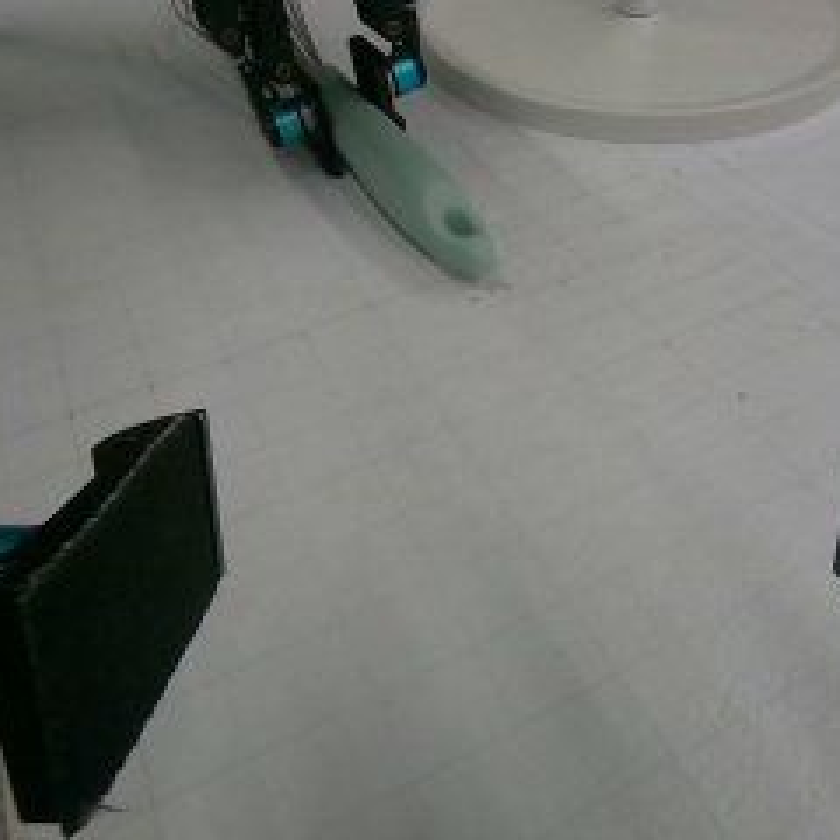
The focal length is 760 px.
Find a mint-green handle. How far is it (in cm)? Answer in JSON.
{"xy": [425, 201], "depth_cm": 25.0}
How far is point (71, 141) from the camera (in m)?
0.328
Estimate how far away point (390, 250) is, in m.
0.265
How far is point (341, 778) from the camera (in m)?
0.150
